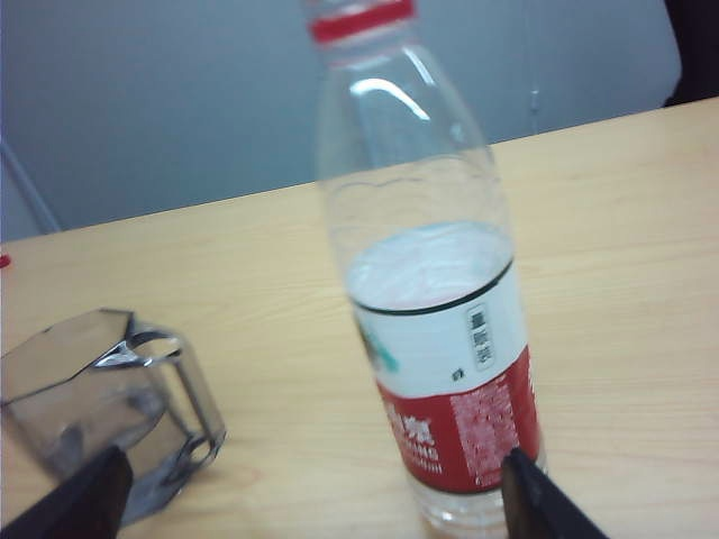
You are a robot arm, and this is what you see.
<question>Which of pixel [613, 236] or pixel [497, 29] is the shorter distance from the camera?</question>
<answer>pixel [613, 236]</answer>
<question>camera to pixel [42, 429] distance pls
Use feet. Just the number.</question>
<answer>0.8</answer>
<question>From this vantage point, how far off is pixel [146, 177]? Use feet. Just the number.</question>
<answer>7.0</answer>
